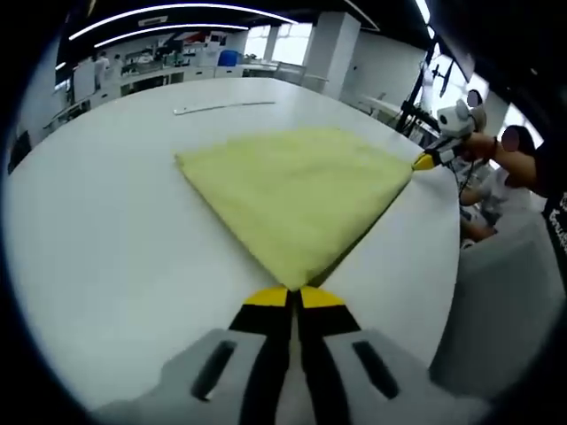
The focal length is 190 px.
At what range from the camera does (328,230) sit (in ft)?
0.536

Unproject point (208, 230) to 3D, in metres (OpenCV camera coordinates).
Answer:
(-0.073, 0.019, 0.152)

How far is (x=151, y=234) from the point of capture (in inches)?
5.23

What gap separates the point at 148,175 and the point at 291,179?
0.180 metres

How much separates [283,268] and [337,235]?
0.063 meters

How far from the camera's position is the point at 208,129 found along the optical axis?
0.958ft

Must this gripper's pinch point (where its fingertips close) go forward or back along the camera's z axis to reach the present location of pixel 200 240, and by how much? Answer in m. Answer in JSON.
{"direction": "forward", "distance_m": 0.020}

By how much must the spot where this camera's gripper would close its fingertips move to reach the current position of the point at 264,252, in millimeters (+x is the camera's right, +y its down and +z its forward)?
(-17, -18, 10)

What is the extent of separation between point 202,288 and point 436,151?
436mm

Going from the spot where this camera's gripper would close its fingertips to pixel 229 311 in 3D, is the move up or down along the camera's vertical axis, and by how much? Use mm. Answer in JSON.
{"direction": "down", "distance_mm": 20}

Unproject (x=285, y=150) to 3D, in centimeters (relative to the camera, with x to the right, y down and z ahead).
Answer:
(-0.8, -8.3, 26.1)

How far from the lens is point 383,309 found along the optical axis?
12.9 cm

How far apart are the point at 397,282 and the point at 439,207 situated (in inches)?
9.38

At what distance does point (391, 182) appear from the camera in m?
0.263

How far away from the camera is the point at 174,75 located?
1.685 meters

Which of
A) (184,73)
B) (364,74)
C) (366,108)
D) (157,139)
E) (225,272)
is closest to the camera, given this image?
(225,272)

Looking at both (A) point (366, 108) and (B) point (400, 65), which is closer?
(A) point (366, 108)

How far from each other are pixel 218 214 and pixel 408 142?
27.74 inches

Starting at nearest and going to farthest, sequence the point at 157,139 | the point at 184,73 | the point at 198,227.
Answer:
1. the point at 198,227
2. the point at 157,139
3. the point at 184,73

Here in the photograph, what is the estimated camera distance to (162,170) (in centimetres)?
19.3

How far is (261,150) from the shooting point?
250 millimetres

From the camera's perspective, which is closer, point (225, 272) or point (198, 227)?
point (225, 272)

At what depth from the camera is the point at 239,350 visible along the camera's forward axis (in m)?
0.052

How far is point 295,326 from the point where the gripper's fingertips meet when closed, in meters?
0.033

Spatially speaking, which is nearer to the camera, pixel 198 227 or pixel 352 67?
pixel 198 227

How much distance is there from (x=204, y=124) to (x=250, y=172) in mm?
203

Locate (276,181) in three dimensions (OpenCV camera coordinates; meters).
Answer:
(-0.016, -0.029, 0.200)
